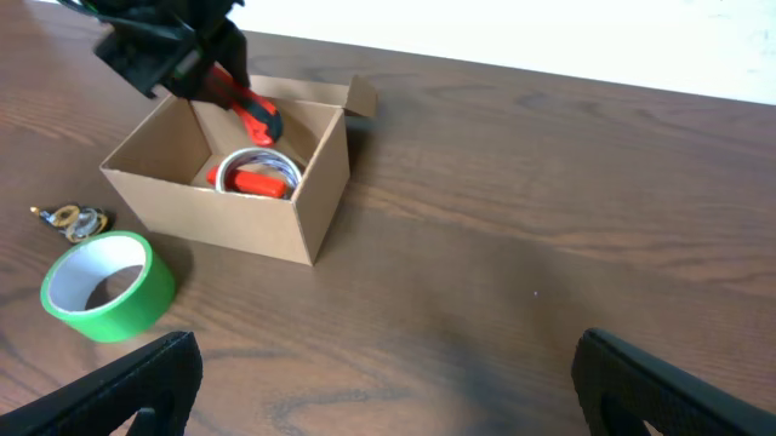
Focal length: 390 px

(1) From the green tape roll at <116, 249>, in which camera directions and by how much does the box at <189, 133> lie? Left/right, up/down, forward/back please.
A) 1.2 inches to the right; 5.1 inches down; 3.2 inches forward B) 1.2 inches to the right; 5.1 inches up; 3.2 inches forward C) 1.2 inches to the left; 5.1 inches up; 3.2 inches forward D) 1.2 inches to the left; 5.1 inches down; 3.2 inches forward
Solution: B
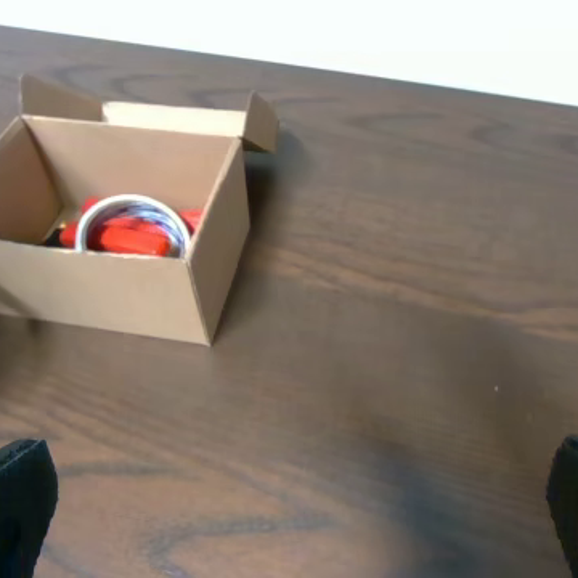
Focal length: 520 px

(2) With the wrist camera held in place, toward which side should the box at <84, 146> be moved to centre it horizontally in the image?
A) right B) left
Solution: A
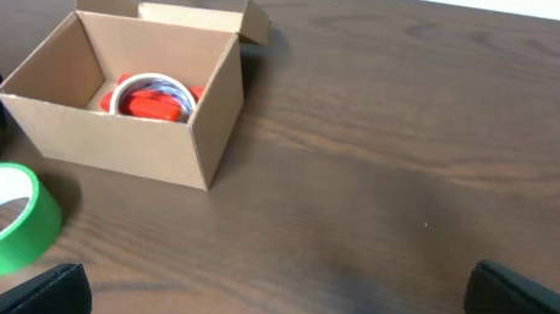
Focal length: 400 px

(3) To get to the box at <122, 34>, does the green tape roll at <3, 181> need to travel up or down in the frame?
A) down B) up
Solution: B
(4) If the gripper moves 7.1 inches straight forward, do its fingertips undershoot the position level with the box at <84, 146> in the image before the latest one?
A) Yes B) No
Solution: A
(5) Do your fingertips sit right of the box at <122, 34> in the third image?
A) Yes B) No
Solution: A
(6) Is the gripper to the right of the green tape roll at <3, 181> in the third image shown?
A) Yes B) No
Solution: A
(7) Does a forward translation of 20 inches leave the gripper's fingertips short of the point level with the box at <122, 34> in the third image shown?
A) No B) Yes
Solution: A
